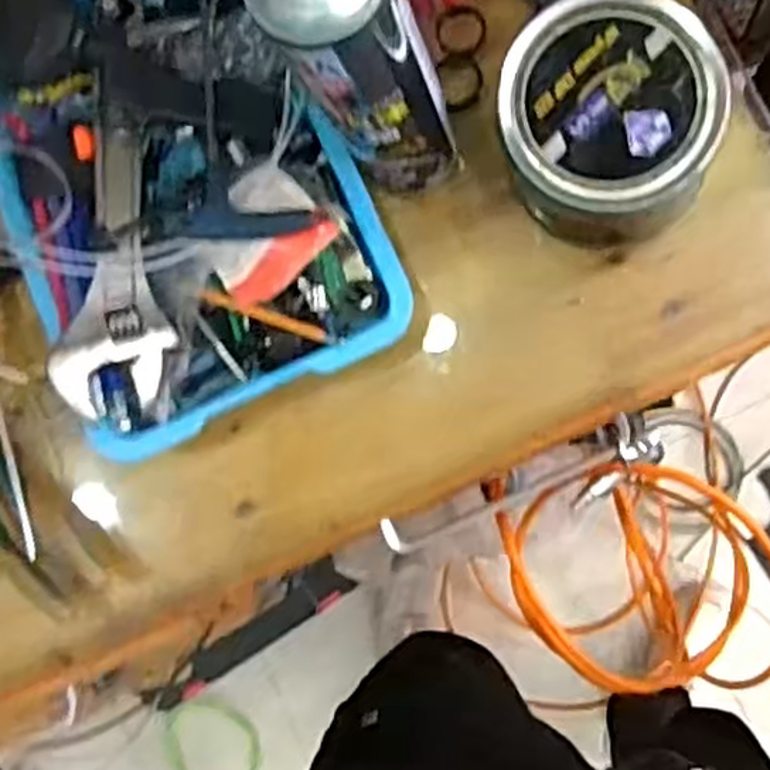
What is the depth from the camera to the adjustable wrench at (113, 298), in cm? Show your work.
Edges: (133, 132), (73, 411)
Actual size parallel to the image plane ≈ 17.8 cm
Apparent size = √((133 - 73)² + (411 - 132)²) = 285 px
Focal length ≈ 940 px
Distance = focal length · actual size / apparent size = 940 · 17.8 / 285 = 58.7 cm
